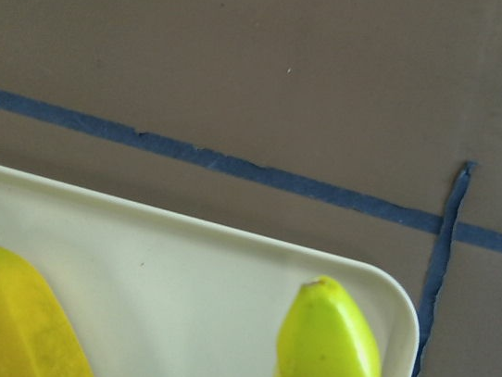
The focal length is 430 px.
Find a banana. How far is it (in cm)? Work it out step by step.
Pixel: (328, 366)
Endpoints: (277, 346), (377, 346)
Apparent size = 377 − 277 = 100 px
Physical size ≈ 3.1 cm
Depth = focal length × physical size ÷ apparent size = 430 × 3.1 ÷ 100 = 13.3 cm
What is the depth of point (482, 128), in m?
0.225
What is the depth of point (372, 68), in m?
0.226
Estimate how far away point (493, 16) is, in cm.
22.9
